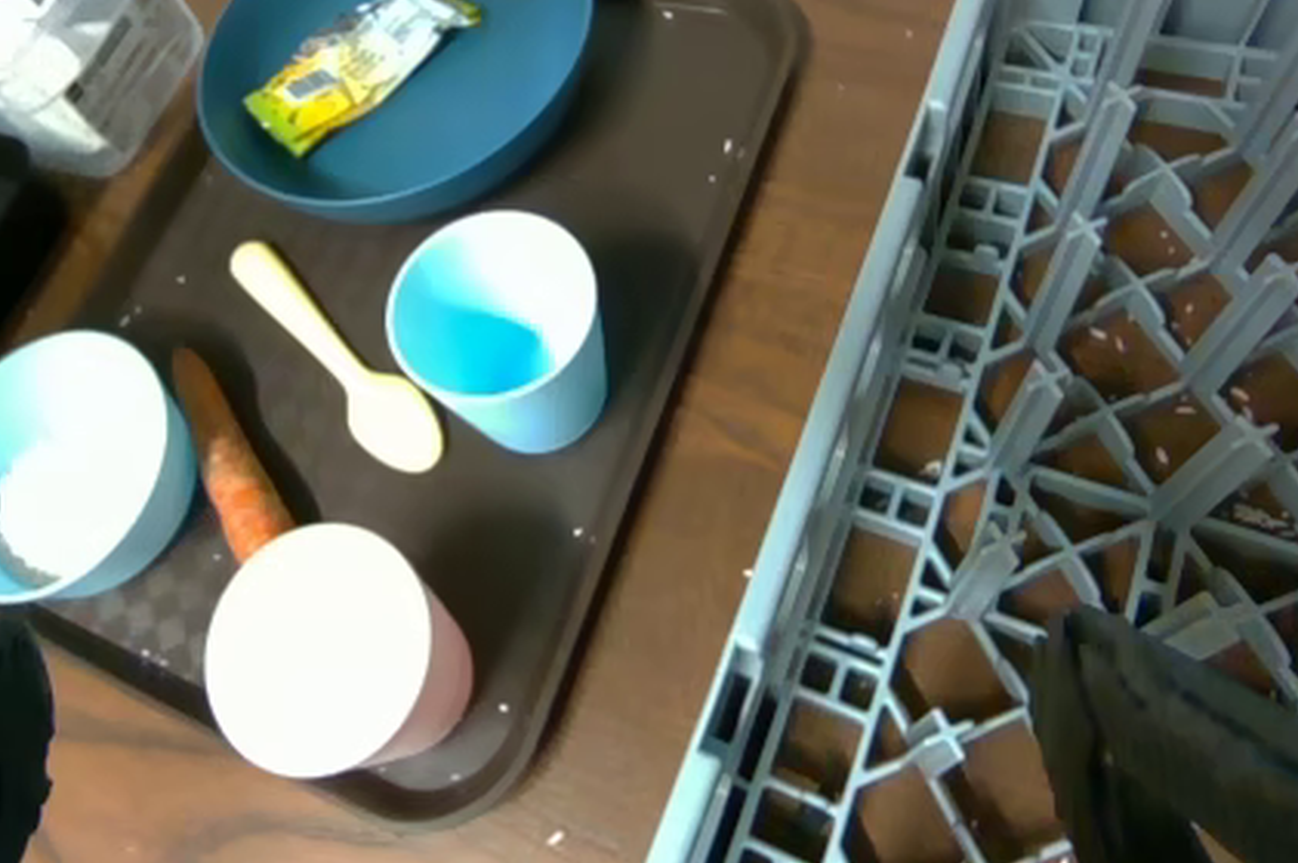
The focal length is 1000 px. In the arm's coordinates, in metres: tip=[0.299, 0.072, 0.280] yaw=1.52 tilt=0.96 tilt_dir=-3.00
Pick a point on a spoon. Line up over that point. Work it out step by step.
Spoon: at (390, 414)
Going straight down, the gripper lands at: (715, 818)
Error right in the picture ≈ -0.132 m
Error up in the picture ≈ 0.162 m
Picture right, in the arm's axes = (cos(yaw), sin(yaw)) = (cos(1.52), sin(1.52)) = (0.051, 0.999)
Picture up, in the arm's axes = (-sin(yaw), cos(yaw)) = (-0.999, 0.051)
Move = error right * picture right + error up * picture up = -0.132 * (0.051, 0.999) + 0.162 * (-0.999, 0.051) = (-0.169, -0.124) m
Target = tip + move = (0.299, 0.072) + (-0.169, -0.124) = (0.130, -0.052) m
Distance to move = sqrt((-0.169)^2 + (-0.124)^2) = 0.210 m
Lined up before moving (within 0.02 m)? 0.210 >= 0.02, so no
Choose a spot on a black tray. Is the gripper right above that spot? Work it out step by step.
Black tray: at (507, 519)
Going straight down, the gripper lands at: (715, 818)
Error right in the picture ≈ -0.081 m
Error up in the picture ≈ 0.114 m
Picture right, in the arm's axes = (cos(yaw), sin(yaw)) = (cos(1.52), sin(1.52)) = (0.051, 0.999)
Picture up, in the arm's axes = (-sin(yaw), cos(yaw)) = (-0.999, 0.051)
Move = error right * picture right + error up * picture up = -0.081 * (0.051, 0.999) + 0.114 * (-0.999, 0.051) = (-0.118, -0.075) m
Target = tip + move = (0.299, 0.072) + (-0.118, -0.075) = (0.181, -0.003) m
Distance to move = sqrt((-0.118)^2 + (-0.075)^2) = 0.140 m
Lined up (within 0.02 m)? 0.140 >= 0.02, so no
